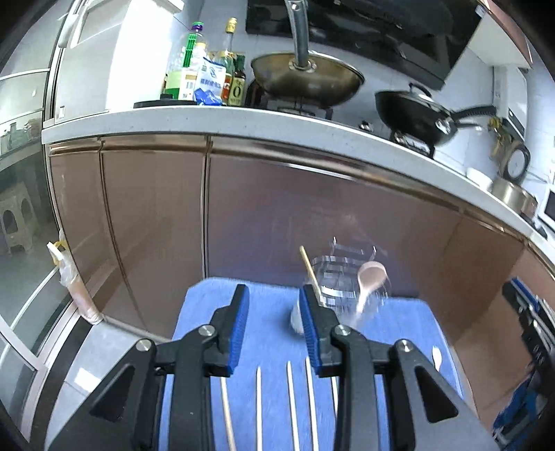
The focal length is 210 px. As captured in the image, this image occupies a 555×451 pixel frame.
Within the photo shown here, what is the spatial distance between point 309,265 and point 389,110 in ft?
1.887

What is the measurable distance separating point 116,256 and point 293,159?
508mm

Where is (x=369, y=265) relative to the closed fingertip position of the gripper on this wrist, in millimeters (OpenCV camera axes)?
(156, 17, 195)

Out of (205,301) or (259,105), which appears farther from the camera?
(259,105)

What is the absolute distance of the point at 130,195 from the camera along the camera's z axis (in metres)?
0.369

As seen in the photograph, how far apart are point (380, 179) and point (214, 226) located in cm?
32.0

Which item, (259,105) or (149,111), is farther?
(259,105)

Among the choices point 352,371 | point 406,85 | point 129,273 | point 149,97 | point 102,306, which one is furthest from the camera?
point 406,85

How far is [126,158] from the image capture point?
32.8 cm

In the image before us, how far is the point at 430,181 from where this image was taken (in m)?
0.321

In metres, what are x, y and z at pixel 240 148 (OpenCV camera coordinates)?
(-0.055, -0.138, 0.324)

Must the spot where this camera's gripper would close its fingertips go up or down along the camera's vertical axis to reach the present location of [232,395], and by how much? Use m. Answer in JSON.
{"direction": "down", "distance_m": 0.205}

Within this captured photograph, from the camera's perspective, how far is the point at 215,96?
0.518 metres

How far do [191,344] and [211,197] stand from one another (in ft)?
1.093

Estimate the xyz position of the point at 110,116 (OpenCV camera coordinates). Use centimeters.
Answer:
(-31.9, -22.7, 27.4)

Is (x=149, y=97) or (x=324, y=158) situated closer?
(x=324, y=158)

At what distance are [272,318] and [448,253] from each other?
1.544 feet

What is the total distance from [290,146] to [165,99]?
283 mm

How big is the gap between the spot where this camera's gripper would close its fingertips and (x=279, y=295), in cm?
32.7

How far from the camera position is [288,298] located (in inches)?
17.21

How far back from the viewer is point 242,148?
0.324 m

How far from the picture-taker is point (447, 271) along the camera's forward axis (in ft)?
1.477

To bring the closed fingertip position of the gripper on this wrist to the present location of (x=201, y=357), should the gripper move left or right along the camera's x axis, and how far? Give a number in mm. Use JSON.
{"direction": "left", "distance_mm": 25}

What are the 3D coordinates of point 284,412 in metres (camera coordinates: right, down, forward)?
(0.014, 0.262, 0.230)

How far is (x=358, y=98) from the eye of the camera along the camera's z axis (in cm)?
72.8

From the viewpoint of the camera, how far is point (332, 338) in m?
0.073

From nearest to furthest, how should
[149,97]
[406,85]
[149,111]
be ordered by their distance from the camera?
1. [149,111]
2. [149,97]
3. [406,85]
